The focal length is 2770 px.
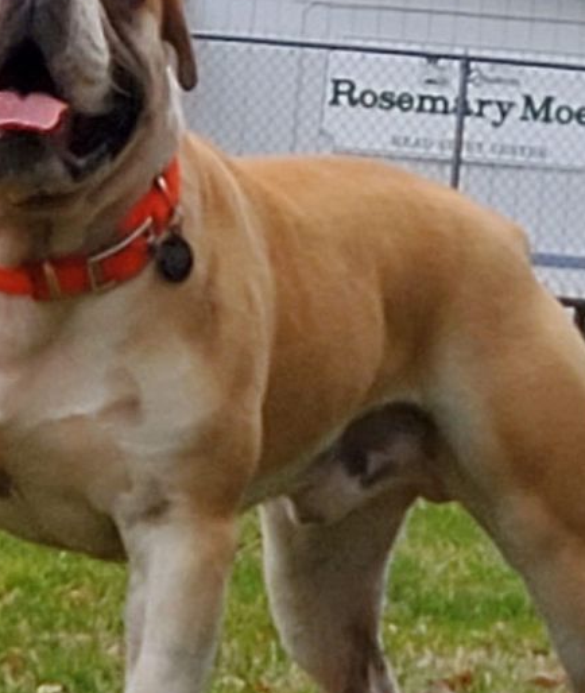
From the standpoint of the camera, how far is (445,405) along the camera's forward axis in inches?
200

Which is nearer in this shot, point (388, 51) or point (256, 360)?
point (256, 360)

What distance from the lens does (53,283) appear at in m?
4.44

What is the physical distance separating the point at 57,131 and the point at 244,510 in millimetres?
787

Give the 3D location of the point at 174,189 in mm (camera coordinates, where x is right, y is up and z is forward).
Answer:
(-195, 259, 4570)

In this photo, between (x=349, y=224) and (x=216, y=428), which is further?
(x=349, y=224)

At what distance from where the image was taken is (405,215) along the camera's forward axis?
523 centimetres

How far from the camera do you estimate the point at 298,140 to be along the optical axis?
78.9 feet

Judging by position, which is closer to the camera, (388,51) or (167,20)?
(167,20)

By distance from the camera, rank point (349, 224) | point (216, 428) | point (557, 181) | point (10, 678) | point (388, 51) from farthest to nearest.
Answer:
point (557, 181), point (388, 51), point (10, 678), point (349, 224), point (216, 428)

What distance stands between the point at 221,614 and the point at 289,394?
1.74 feet

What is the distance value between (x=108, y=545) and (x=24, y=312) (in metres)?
0.42

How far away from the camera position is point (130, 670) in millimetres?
4417

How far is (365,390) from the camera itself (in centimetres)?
501

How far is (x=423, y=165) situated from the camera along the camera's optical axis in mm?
24244

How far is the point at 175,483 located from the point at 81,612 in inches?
121

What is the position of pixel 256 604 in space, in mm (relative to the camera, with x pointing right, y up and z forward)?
(-100, -719, 7732)

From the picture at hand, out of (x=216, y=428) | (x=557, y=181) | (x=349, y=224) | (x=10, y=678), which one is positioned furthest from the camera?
(x=557, y=181)

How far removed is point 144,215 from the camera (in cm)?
449

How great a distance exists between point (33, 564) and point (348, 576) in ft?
9.28

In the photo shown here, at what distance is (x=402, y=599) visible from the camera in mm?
8170

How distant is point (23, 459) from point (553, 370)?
1.10m

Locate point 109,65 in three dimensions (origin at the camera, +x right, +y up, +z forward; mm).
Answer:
(-288, 443, 4356)
